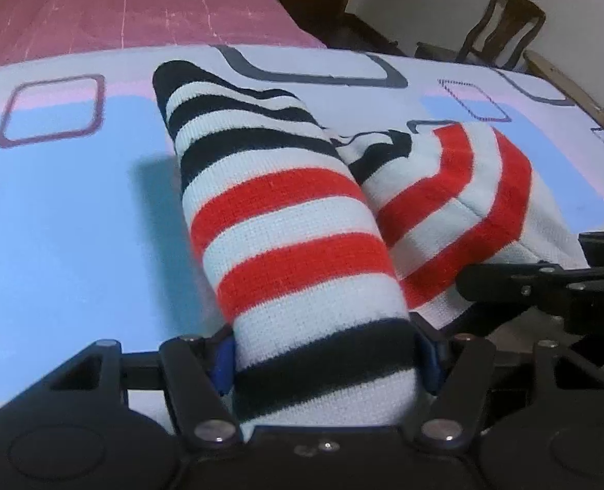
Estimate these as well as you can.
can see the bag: False
